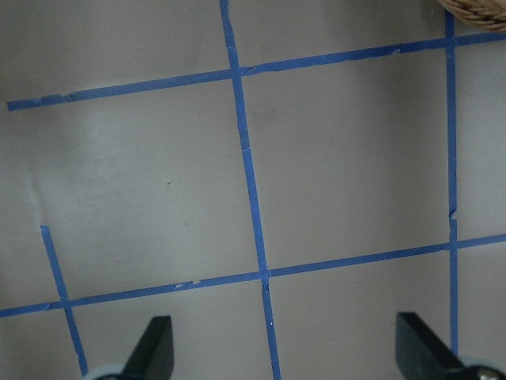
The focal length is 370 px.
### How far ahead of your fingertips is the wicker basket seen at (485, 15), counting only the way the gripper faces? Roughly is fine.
Around 0.19 meters.

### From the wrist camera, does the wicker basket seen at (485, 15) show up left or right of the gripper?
Right.

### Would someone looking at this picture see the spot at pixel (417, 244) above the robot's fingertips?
Yes.

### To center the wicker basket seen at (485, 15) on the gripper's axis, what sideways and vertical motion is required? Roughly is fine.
Right: 0.20 meters, up: 0.19 meters.

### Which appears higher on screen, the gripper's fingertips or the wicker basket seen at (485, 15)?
The wicker basket seen at (485, 15).

